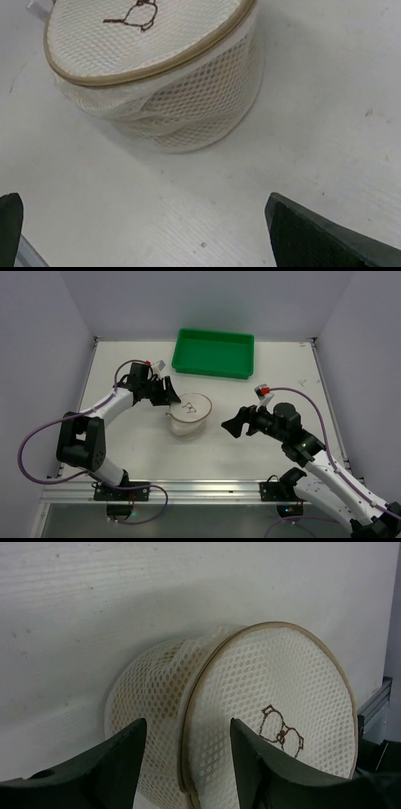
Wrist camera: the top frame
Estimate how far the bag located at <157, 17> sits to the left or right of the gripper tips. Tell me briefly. Maybe 1.0 cm to the right.
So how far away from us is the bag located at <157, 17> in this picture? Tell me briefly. Somewhere near 27.5 cm.
